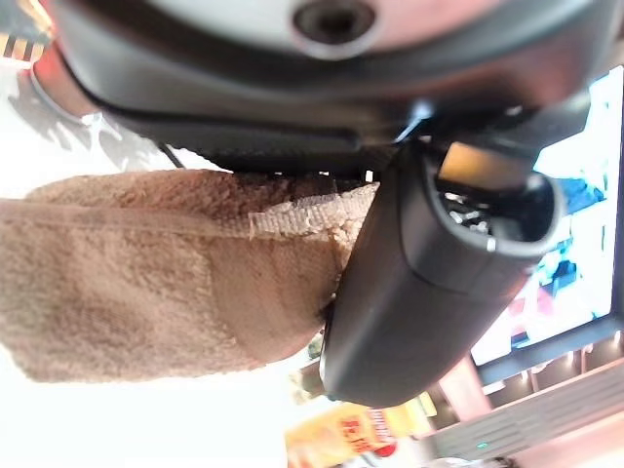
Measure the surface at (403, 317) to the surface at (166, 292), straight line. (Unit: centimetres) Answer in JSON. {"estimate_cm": 6.2}
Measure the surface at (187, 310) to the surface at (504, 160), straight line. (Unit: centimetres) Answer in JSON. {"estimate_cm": 8.2}
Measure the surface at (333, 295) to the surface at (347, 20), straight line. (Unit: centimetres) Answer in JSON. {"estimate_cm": 6.4}
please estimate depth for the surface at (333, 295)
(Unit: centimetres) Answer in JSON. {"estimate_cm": 8.6}
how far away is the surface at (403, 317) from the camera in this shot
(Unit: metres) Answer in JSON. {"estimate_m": 0.066}
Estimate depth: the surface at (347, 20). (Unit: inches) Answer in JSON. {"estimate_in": 1.6}
